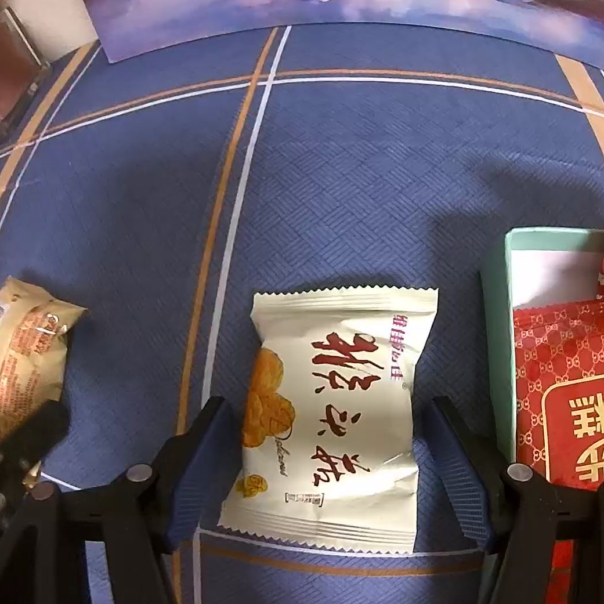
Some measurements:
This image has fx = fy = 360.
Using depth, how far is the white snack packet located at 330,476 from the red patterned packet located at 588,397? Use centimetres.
Looks like 8.4cm.
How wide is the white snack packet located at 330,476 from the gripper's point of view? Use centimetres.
Just about 5.1cm.
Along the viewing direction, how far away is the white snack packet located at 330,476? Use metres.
Somewhere near 0.097m.
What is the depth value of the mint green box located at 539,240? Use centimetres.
Approximately 10.4cm.
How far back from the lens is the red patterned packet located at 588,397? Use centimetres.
Its depth is about 8.7cm.
